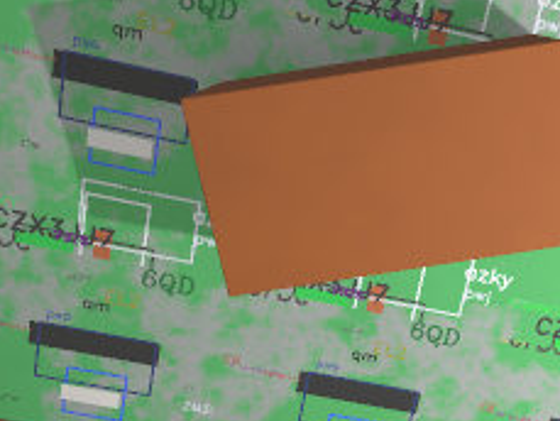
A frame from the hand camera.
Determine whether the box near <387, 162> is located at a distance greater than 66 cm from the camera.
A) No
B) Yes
A)
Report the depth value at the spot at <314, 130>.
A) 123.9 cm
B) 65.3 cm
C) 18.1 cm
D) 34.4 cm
D)
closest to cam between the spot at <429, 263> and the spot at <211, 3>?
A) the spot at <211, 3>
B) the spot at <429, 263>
B)
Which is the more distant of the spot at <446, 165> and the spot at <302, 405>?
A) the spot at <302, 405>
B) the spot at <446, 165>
A)
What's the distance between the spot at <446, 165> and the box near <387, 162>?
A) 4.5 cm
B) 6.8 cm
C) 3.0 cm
C)
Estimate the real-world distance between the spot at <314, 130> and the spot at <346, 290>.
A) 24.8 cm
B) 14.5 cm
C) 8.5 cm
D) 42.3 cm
B)
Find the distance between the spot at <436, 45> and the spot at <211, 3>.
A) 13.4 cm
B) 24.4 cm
A)
